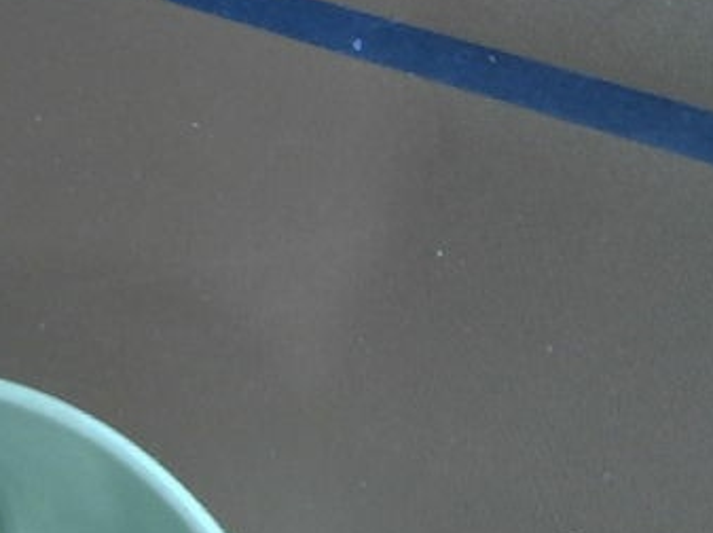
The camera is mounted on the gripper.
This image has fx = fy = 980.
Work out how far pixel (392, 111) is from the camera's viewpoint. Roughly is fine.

Estimated at 8 in.

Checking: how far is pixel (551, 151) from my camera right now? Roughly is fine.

The camera is 8 in from pixel (551, 151).

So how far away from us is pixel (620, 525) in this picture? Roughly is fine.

Estimated at 7 in.

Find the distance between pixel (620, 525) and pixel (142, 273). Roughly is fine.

Roughly 4 in in a straight line.

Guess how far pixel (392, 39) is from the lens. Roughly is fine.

Its depth is about 8 in.

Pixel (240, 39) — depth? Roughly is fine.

That's 8 in.

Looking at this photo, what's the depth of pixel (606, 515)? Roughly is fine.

About 7 in.

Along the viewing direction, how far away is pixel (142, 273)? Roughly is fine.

Looks like 8 in.

